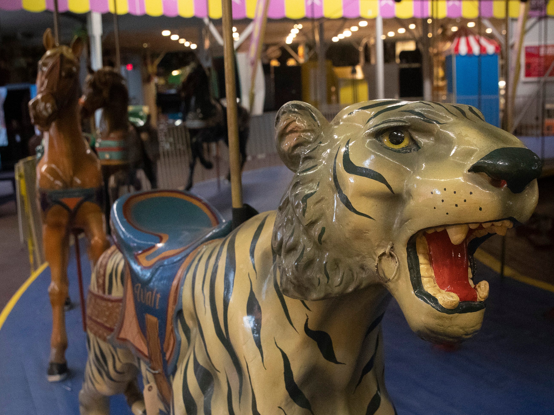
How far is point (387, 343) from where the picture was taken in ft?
8.17

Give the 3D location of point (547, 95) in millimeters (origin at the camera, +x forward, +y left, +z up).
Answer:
(10483, -5390, 2237)

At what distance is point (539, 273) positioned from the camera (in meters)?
3.79

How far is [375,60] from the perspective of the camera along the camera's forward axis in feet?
29.7

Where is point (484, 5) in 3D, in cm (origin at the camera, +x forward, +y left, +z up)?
(719, -283, 277)

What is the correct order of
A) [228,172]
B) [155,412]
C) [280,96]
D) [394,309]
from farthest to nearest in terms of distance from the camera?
[280,96] → [228,172] → [394,309] → [155,412]

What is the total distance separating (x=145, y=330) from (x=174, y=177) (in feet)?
15.4

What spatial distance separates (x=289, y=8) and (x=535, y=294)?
15.0ft

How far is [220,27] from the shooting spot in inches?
335

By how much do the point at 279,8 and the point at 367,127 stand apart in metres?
6.06

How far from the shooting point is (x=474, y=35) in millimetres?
9447

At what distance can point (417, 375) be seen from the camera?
2173 mm

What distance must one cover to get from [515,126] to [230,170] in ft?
33.8

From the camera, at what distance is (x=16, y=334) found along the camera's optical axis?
2.79 metres

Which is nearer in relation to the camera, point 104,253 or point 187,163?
point 104,253

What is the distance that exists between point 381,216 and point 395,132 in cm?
10

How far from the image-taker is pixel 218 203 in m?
4.36

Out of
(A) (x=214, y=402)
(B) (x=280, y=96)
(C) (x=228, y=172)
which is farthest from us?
(B) (x=280, y=96)

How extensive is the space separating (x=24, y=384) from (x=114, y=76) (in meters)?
1.96

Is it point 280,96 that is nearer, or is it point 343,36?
point 280,96

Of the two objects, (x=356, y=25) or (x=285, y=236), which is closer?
(x=285, y=236)

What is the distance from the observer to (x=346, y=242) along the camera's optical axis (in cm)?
64

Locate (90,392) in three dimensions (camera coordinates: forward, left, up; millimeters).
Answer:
(1563, 555, -549)
